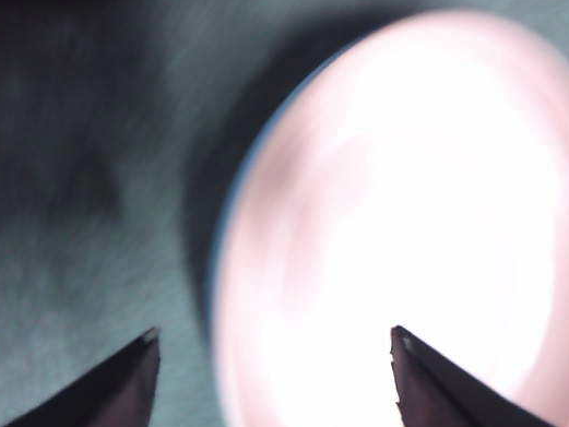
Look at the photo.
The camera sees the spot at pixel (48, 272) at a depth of 158 millimeters.
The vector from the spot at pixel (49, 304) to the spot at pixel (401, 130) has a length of 147 millimeters.
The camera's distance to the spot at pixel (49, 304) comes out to 159 millimeters.
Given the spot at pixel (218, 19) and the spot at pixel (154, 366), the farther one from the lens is the spot at pixel (218, 19).
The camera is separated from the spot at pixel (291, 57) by 191 millimeters.
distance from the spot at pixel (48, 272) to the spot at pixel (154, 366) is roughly 63 millimeters
